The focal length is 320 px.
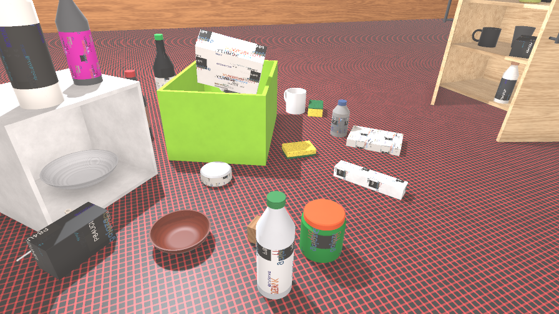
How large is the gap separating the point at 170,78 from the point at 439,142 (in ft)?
3.342

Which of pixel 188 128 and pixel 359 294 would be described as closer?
pixel 359 294

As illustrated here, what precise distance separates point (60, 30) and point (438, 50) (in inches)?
101.24

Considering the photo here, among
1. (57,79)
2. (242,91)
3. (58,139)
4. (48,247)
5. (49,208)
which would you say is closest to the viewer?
(48,247)

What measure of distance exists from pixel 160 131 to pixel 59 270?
25.40 inches

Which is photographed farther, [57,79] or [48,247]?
[57,79]

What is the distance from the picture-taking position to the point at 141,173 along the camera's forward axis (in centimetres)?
90.4

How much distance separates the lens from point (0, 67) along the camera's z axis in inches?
72.61

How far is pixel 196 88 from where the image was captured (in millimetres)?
1174

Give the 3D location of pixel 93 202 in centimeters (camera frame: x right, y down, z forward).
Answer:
(-45.6, 11.1, 78.9)

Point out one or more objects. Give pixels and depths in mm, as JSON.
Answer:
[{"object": "bottle", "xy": [340, 119], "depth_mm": 1118}, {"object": "mug", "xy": [295, 100], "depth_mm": 1298}, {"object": "box", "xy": [72, 239], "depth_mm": 603}, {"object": "bowl", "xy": [79, 169], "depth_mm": 905}]

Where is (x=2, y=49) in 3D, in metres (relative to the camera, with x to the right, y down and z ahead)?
(-0.488, -0.189, 0.566)

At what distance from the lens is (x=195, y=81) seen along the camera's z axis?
1.164 metres

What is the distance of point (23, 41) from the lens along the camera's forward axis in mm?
567

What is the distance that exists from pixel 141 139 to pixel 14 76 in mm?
319

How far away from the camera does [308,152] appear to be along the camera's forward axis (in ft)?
3.338

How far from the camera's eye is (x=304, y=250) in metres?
0.651

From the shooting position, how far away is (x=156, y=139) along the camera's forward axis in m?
1.108
